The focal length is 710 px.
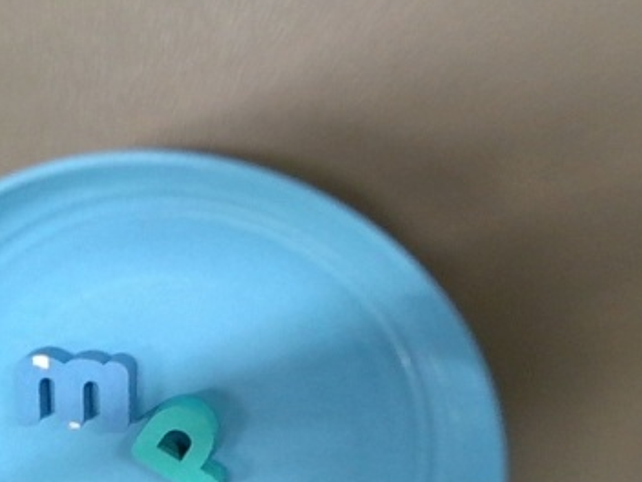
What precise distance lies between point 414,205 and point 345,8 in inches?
2.32

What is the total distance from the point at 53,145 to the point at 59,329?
55 mm

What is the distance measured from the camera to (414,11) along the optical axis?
0.196 metres

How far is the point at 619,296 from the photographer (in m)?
0.216

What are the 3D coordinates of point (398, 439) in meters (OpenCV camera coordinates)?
(0.023, 0.060, 0.214)

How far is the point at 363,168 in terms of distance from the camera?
0.206 meters

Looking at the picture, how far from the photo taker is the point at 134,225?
199 millimetres

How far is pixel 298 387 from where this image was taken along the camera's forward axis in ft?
0.698

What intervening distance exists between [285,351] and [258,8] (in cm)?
9.8

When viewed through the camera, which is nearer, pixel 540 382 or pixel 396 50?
pixel 396 50

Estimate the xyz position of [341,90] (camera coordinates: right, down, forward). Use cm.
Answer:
(0.6, -4.2, 20.1)

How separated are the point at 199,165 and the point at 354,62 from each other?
55mm

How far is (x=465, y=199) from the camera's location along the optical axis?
0.208 m

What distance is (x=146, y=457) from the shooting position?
8.37 inches

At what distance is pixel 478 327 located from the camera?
217mm

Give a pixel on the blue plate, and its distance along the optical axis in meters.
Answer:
[309, 278], 0.202 meters

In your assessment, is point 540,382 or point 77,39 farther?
point 540,382
